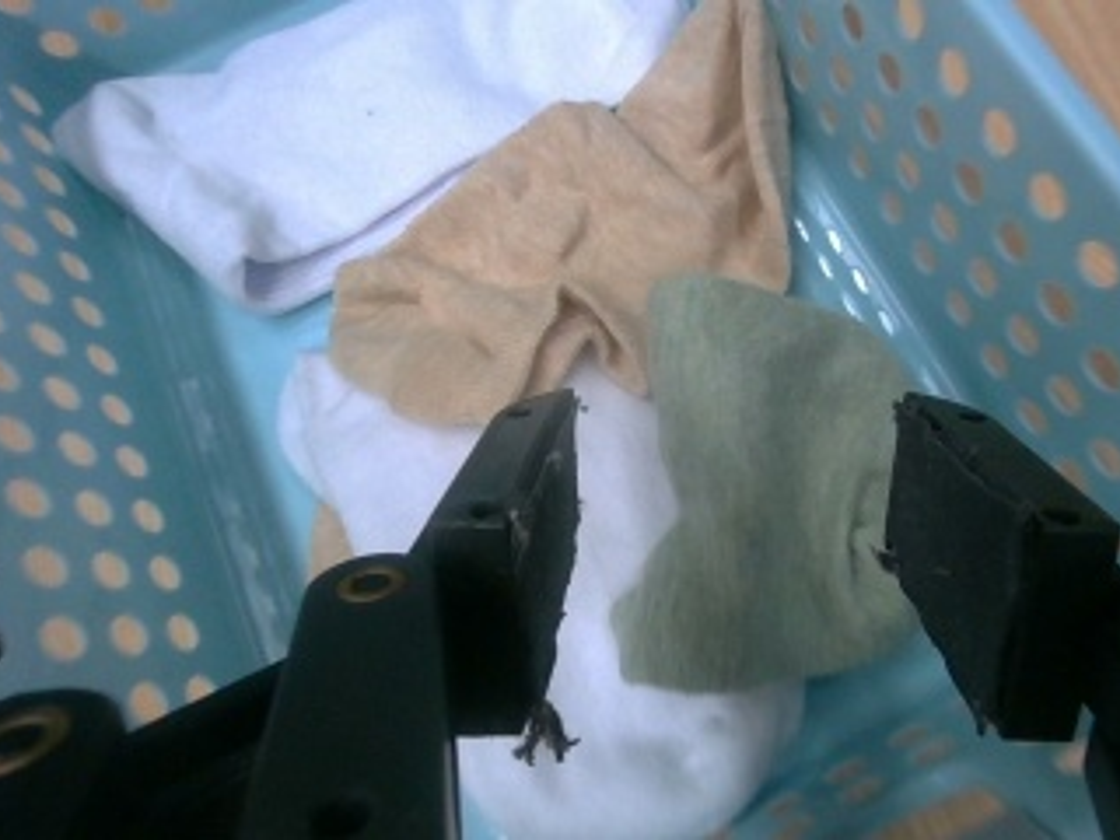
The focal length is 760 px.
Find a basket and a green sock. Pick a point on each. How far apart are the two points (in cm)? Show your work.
Basket: pixel (992, 236), depth ≈ 15.3 cm
Green sock: pixel (768, 603), depth ≈ 14.8 cm
Gap across the image ≈ 8.6 cm
Depth gap = 15.3 - 14.8 = 0.5 cm
Distance = √(gap across the image² + depth gap²) = √(8.6² + 0.5²) = 8.6 cm
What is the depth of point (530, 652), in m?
0.078
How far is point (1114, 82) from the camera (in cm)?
21.4
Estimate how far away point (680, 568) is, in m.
0.144
